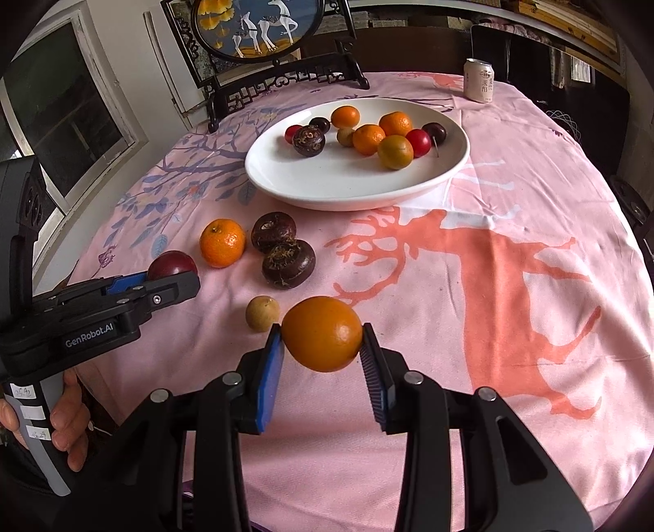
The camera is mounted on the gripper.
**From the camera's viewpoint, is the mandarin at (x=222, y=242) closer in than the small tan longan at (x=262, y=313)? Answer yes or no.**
no

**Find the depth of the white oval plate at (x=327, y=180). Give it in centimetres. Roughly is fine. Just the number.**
25

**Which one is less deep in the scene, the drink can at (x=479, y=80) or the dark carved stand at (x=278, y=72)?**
drink can

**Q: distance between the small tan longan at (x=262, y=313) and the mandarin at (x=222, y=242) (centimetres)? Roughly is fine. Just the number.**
8

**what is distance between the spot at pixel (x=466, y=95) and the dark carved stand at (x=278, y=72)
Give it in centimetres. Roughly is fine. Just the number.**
43

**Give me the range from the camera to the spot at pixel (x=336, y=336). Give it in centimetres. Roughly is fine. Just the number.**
10

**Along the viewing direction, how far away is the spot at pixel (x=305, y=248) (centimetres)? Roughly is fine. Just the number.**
18

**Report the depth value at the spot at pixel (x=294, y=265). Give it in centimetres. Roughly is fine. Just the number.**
18

